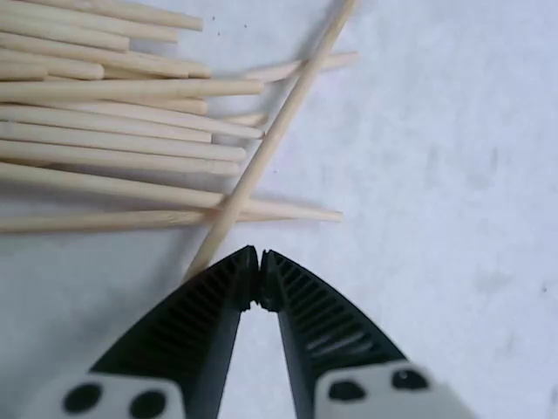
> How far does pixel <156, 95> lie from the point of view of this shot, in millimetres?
139
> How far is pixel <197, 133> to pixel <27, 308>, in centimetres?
8.0
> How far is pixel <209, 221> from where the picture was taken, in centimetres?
14.8
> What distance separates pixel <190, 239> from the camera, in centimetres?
14.6
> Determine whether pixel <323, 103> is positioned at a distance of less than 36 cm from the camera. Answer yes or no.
yes
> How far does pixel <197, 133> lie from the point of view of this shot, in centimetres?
14.1
